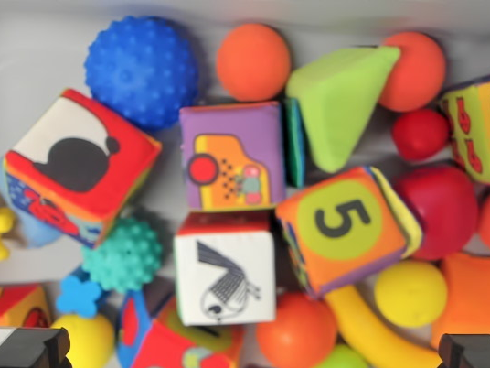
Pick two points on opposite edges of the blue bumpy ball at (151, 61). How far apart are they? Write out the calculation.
Real size ≈ 8.1 cm
Edge pixels: (118, 114), (175, 26)
Size in pixels = √((175 - 118)² + (114 - 26)²) = 105 px
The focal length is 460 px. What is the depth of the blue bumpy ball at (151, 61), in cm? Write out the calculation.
Depth = focal length · real size / size in pixels = 460 · 8.1 / 105 = 35.5 cm
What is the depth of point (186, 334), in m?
0.399
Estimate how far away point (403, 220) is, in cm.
35.8
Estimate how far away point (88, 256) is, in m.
0.399
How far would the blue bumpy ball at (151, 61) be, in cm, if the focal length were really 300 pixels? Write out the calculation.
Depth = focal length · real size / size in pixels = 300 · 8.1 / 105 = 23.1 cm
